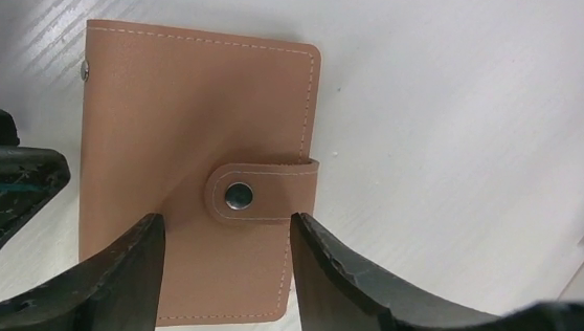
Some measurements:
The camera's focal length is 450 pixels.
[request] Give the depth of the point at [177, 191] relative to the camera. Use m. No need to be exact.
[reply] 0.15
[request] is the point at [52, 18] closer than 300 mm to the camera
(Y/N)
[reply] Y
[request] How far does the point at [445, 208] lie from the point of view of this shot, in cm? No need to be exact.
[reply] 20
